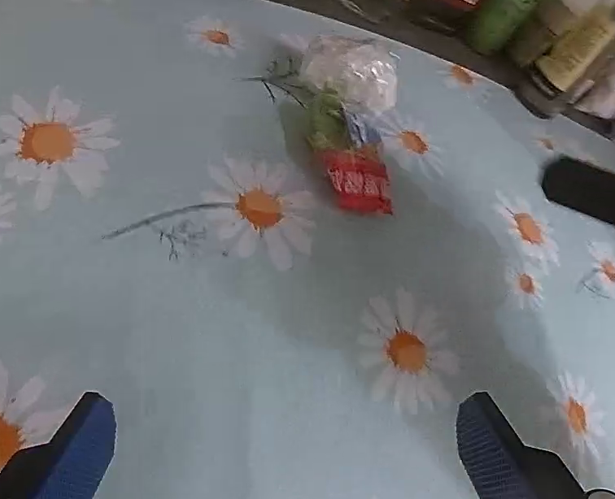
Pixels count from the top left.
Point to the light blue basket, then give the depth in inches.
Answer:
This photo doesn't show any light blue basket.
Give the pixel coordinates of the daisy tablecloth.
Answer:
(207,376)
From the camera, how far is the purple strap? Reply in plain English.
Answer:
I'd need a view that shows the purple strap, and this one doesn't.
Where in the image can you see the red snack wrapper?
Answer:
(357,183)
